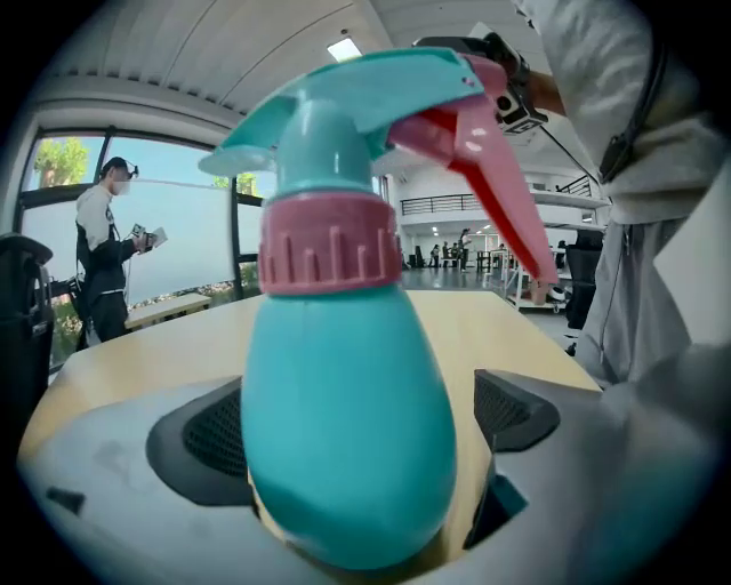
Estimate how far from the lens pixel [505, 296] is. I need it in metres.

2.651m

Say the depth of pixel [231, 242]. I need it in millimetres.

1932mm

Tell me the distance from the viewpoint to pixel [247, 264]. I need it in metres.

2.189m

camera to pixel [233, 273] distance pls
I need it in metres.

2.008m

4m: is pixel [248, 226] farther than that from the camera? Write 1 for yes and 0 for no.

0

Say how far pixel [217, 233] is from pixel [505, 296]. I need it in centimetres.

460.9cm

